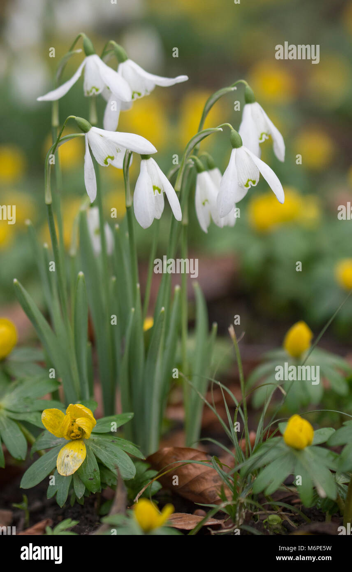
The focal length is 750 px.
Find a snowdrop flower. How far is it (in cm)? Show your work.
Position in the image: (93, 78)
Endpoints: (38, 98), (125, 79)
Span in the image = √((125 - 38)² + (98 - 79)²) = 89 px
Physical span ≈ 3.2 cm
Distance = focal length × physical span / span in the image = 750 × 3.2 / 89 = 27.0 cm
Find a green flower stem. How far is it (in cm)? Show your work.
Position in the image: (130, 223)
Endpoints: (126, 152), (135, 303)
Span in the image = √((135 - 126)² + (303 - 152)²) = 151 px
Physical span ≈ 5.5 cm
Distance = focal length × physical span / span in the image = 750 × 5.5 / 151 = 27.3 cm
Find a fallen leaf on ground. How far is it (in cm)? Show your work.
Position in the image: (188, 474)
Endpoints: (154, 453), (230, 497)
Span in the image = √((230 - 154)² + (497 - 453)²) = 88 px
Physical span ≈ 3.3 cm
Distance = focal length × physical span / span in the image = 750 × 3.3 / 88 = 28.1 cm
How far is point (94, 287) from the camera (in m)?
0.31
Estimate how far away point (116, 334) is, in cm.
30.7
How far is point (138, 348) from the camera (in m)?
0.29
